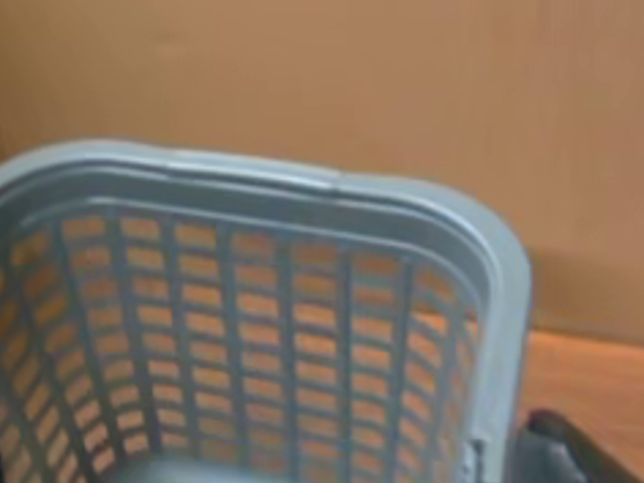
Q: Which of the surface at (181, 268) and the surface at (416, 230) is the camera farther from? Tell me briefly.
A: The more distant is the surface at (181, 268).
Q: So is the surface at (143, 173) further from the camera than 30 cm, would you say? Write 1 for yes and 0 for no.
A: 1
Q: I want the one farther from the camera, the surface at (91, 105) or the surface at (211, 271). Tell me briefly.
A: The surface at (91, 105), I'd say.
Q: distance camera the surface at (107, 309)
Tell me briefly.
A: 54.6 cm.
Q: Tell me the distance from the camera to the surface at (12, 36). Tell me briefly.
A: The camera is 69.0 cm from the surface at (12, 36).
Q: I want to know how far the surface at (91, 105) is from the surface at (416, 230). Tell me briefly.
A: Looks like 39.0 cm.
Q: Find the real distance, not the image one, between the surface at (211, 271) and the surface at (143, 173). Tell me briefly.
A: That's roughly 8.7 cm.
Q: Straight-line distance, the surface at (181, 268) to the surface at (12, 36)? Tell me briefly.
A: Roughly 31.2 cm in a straight line.
